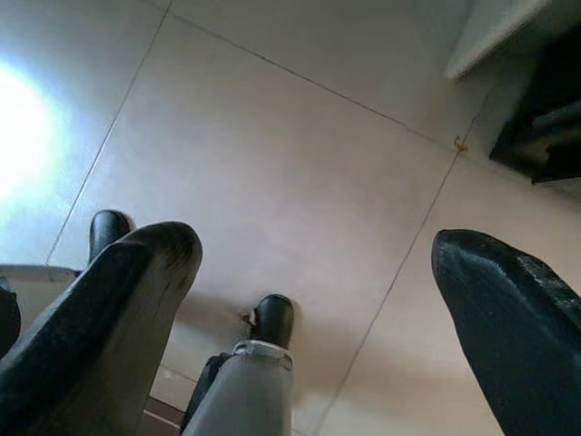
how far between the spot at (379, 183) and the spot at (128, 95)
[A] 1.650 m
[B] 0.472 m
[C] 3.086 m
[D] 0.882 m
-> [B]
how far between the spot at (27, 151) and the spot at (305, 421)
[A] 0.334 m
[B] 0.700 m
-> [B]
how far between the spot at (226, 244) and the spot at (534, 264)
[A] 0.602 m
[B] 1.095 m
-> [A]
